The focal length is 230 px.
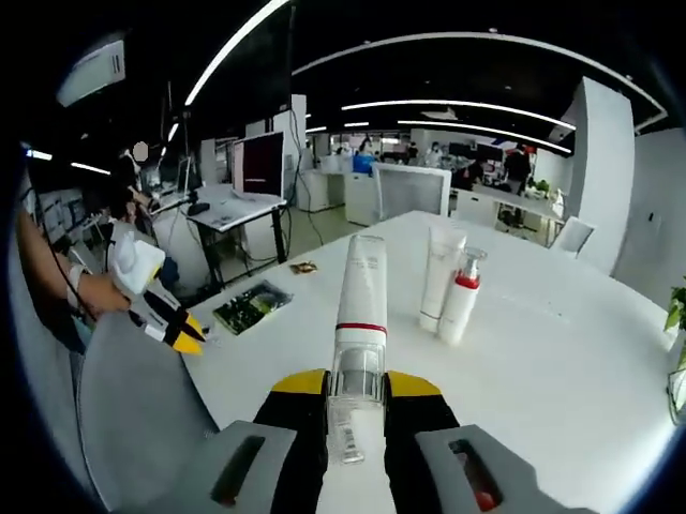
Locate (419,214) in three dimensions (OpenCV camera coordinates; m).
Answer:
(0.310, -0.270, 1.077)

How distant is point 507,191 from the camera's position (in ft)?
10.320

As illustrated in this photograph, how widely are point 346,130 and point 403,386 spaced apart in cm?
590.8

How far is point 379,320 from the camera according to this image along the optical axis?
0.392 feet

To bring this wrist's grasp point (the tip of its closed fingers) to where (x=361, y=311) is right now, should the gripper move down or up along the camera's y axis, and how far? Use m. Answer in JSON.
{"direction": "up", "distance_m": 0.032}

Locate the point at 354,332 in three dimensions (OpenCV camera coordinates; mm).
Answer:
(-2, 33, 113)

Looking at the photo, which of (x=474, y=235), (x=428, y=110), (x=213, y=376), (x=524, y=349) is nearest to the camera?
(x=213, y=376)

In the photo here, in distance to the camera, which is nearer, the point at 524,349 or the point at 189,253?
the point at 524,349

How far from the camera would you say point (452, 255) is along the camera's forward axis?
1.022 ft

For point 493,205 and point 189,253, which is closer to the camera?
point 189,253

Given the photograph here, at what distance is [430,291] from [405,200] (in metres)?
1.005

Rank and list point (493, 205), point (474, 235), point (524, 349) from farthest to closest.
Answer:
point (493, 205) → point (474, 235) → point (524, 349)

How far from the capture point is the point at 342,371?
9.8 centimetres

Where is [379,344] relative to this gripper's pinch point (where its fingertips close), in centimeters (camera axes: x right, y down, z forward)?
(0.0, -1.7, -1.7)

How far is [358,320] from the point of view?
4.62 inches

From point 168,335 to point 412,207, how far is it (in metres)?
1.271

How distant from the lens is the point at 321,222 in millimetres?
3273

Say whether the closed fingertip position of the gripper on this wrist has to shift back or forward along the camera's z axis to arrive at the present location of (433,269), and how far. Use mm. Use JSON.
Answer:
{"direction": "forward", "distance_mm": 207}

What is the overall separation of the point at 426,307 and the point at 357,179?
2.725 meters

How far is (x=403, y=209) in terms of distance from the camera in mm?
1290

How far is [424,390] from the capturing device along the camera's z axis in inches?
3.34

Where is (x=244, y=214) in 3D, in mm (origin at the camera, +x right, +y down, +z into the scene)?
(-334, -161, 601)

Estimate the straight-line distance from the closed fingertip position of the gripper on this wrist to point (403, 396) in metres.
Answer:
0.047

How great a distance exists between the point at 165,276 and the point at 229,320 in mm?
1299

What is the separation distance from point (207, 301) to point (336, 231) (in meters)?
2.528

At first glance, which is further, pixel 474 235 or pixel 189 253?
pixel 189 253

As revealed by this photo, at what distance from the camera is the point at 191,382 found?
258 mm
